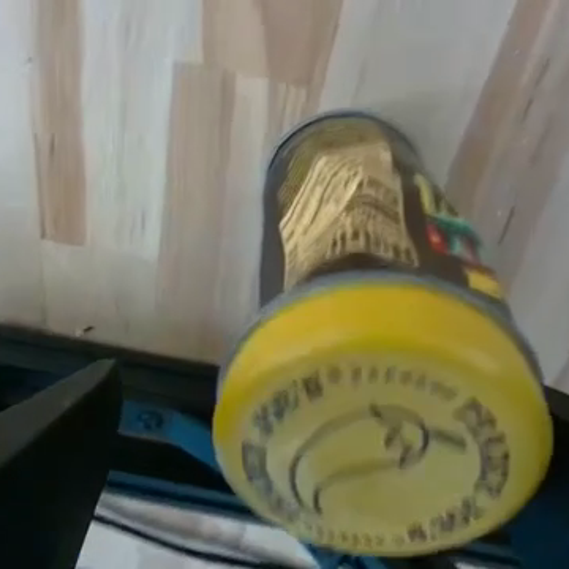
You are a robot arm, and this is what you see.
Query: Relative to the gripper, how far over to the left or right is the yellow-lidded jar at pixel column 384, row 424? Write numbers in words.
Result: Right: one centimetre
